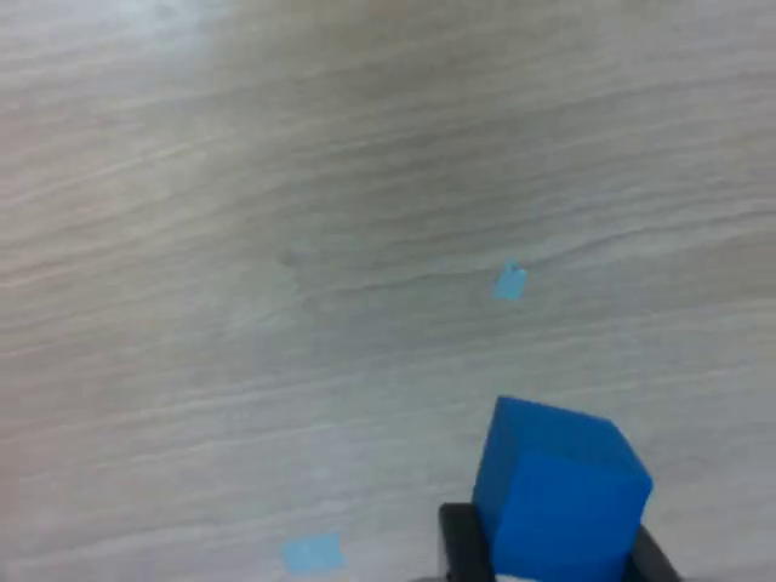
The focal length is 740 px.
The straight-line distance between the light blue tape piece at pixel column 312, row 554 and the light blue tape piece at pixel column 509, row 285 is 6.2 in.
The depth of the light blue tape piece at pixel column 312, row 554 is 13.5 in.
